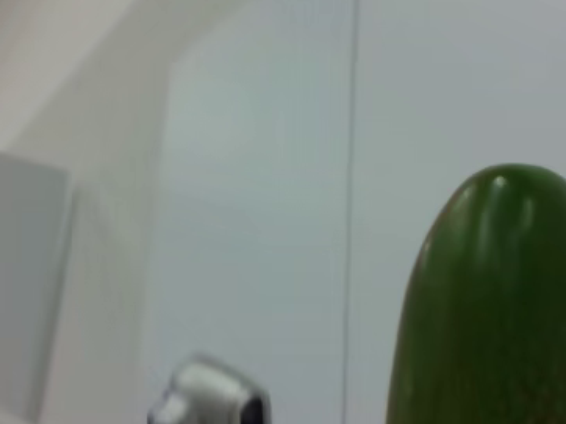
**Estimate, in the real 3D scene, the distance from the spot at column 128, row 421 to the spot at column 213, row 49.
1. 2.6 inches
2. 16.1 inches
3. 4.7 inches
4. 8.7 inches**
2

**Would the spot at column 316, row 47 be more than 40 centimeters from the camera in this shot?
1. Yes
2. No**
1

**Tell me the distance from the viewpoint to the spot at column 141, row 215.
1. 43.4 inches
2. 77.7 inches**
1

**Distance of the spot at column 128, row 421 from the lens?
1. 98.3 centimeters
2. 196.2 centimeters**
1

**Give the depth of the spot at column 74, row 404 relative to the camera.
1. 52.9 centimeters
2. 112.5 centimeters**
2

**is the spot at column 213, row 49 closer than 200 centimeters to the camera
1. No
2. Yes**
2

